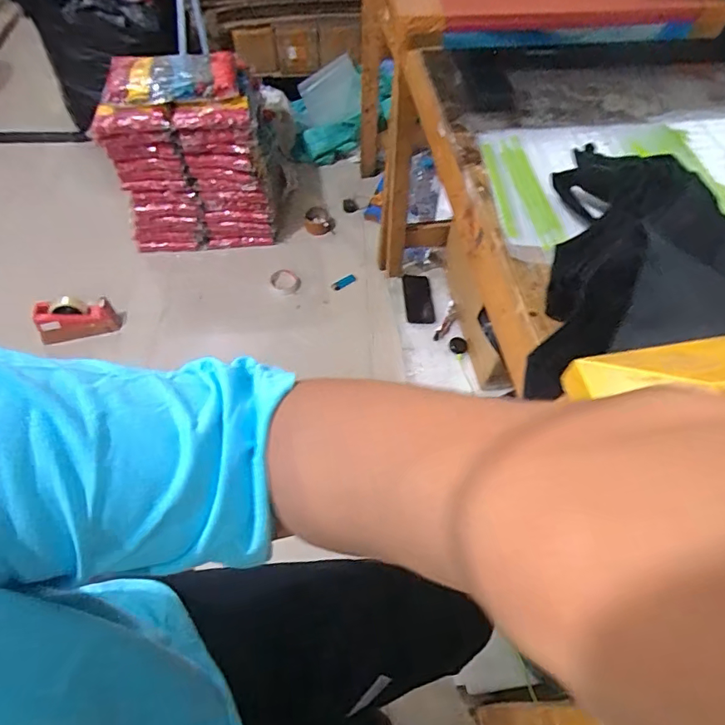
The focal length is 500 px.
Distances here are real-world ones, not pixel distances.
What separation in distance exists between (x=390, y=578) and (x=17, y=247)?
5.391 ft

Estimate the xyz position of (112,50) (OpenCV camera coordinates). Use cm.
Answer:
(-71.8, -89.7, 142.8)

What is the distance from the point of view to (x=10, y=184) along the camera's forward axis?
60.71 inches

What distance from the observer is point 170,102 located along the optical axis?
3.897 ft

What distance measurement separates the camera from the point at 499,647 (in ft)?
2.980

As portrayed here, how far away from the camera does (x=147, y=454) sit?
0.228m

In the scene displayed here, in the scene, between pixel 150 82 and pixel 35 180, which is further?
pixel 35 180

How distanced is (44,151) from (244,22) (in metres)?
0.739

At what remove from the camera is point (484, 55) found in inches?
27.11

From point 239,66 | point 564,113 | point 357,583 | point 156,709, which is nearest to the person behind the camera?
point 156,709

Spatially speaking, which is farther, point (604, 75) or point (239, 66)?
point (239, 66)

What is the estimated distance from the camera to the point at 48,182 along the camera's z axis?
1502mm

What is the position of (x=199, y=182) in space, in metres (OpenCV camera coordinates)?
(-0.438, -0.486, 1.340)

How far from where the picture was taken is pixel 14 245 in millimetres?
1594

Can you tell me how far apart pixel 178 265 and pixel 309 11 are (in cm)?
92.9

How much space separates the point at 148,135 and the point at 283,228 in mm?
491

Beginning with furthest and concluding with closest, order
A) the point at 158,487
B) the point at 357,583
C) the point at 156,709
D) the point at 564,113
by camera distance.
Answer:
the point at 564,113
the point at 357,583
the point at 156,709
the point at 158,487

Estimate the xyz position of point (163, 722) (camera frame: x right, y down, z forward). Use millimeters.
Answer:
(-124, 223, 308)

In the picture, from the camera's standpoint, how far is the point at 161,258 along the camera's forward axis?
152.1 centimetres

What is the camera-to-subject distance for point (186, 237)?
1.478 meters

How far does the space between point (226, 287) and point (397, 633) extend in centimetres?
129.2

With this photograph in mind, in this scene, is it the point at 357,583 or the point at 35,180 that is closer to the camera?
the point at 357,583

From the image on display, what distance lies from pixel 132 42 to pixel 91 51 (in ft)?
0.546
